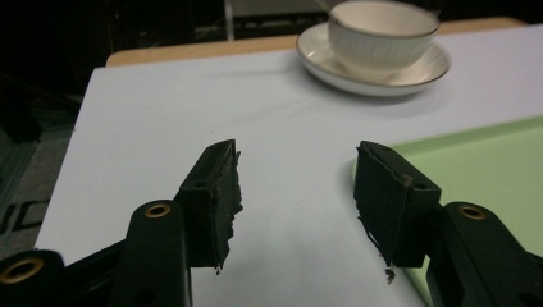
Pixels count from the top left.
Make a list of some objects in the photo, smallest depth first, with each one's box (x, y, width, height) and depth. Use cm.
1. green plastic tray: [392, 116, 151, 190], 23.2 cm
2. white teacup: [329, 0, 110, 78], 26.4 cm
3. white saucer: [297, 23, 153, 74], 36.0 cm

